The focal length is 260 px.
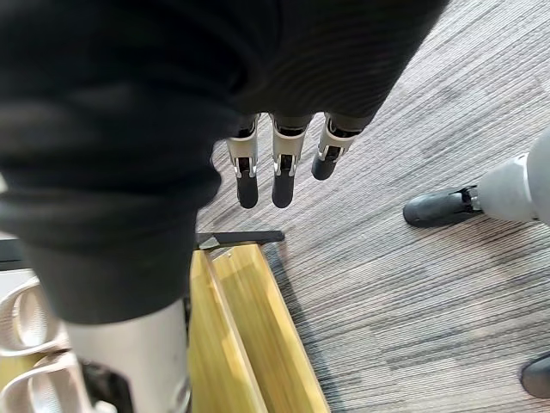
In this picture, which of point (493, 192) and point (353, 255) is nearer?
point (493, 192)

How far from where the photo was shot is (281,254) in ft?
2.225

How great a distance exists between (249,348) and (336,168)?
1.511 ft

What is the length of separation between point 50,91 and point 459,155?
590 mm

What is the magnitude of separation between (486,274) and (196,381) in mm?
524

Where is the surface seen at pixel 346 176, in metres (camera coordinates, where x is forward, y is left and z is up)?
(0.584, -0.179, 0.090)

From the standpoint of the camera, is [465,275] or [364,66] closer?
[364,66]

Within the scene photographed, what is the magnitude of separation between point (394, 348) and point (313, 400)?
196 mm

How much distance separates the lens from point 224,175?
781mm

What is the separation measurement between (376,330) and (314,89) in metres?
0.597

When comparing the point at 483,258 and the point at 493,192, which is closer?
the point at 493,192

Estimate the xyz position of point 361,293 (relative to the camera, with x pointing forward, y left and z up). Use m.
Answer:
(0.570, -0.207, -0.169)

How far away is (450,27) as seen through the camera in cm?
47.6

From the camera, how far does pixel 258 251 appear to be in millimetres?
599

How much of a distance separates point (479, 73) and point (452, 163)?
0.525 ft

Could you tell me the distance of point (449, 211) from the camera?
18.04 inches

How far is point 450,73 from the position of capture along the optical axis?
478mm

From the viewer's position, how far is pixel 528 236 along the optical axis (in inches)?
16.69

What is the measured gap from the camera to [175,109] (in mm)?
47

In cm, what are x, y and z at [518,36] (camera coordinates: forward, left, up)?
(42.2, -42.5, 30.4)

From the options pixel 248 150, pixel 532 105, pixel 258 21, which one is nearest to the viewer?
pixel 258 21

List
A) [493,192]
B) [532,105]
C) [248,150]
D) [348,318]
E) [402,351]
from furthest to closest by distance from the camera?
[348,318], [402,351], [532,105], [493,192], [248,150]

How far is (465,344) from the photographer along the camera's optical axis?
47.1 centimetres
